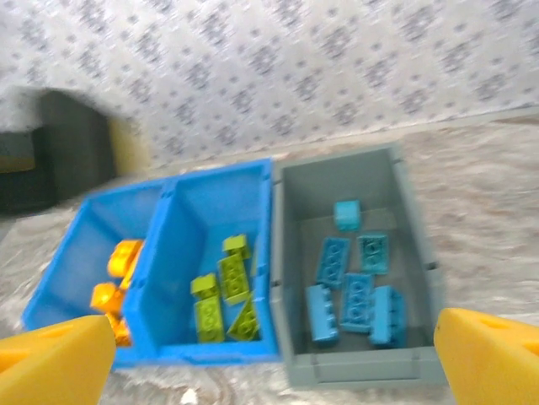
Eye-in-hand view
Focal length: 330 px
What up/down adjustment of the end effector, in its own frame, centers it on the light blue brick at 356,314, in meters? The gripper's vertical error to the light blue brick at 356,314, expressed in its own frame, is 0.201 meters down.
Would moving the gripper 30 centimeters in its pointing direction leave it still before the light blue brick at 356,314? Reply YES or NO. NO
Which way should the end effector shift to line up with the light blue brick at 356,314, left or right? In this image, the light blue brick at 356,314 sits on the gripper's right.
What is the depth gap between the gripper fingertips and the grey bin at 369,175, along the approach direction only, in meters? Counting only the direction the gripper points, the grey bin at 369,175 is ahead of the jaw tips by 0.330 meters.
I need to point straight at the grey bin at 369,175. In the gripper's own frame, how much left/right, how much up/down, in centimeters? The in-plane displacement from the gripper axis to the grey bin at 369,175 amounts to 12.8 centimeters right and 7.7 centimeters down.
